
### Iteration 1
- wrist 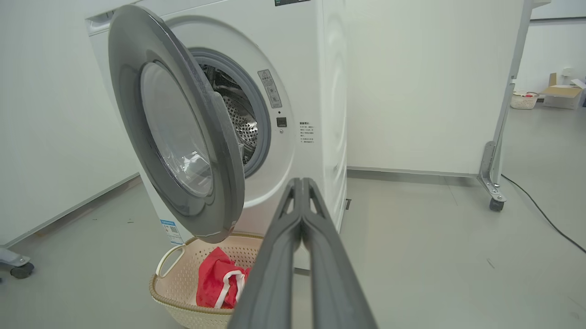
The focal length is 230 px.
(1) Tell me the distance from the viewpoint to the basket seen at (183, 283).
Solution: 24.2 inches
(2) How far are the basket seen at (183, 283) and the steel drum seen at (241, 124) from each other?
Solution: 18.3 inches
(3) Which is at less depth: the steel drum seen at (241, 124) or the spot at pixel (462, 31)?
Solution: The steel drum seen at (241, 124)

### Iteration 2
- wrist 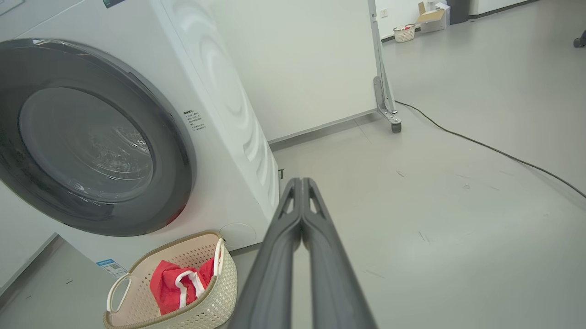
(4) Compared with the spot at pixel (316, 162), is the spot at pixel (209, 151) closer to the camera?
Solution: Yes
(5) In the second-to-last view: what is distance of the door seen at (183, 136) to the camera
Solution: 23.7 inches
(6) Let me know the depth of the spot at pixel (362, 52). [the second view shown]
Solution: 38.2 inches
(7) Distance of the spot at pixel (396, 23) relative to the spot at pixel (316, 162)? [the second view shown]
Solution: 130.4 inches
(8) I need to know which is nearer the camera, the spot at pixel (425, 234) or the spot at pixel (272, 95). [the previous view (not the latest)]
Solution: The spot at pixel (272, 95)
